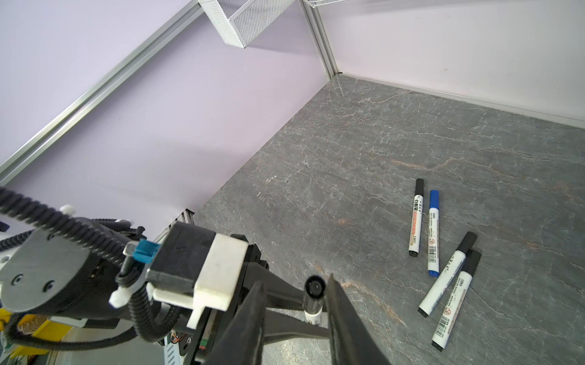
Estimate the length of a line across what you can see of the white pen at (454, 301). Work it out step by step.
Real size ≈ 13.6 cm
Edges: (436, 348), (475, 250)
Apparent size = √((475 - 436)² + (348 - 250)²) = 105 px
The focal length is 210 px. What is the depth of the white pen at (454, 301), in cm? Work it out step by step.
Depth = focal length × real size / apparent size = 210 × 13.6 / 105 = 27.2 cm
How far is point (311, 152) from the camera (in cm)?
59.0
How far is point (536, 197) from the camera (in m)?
0.306
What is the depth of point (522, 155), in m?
0.342
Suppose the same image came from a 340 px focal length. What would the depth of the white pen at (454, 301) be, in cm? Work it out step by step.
Depth = focal length × real size / apparent size = 340 × 13.6 / 105 = 44.0 cm
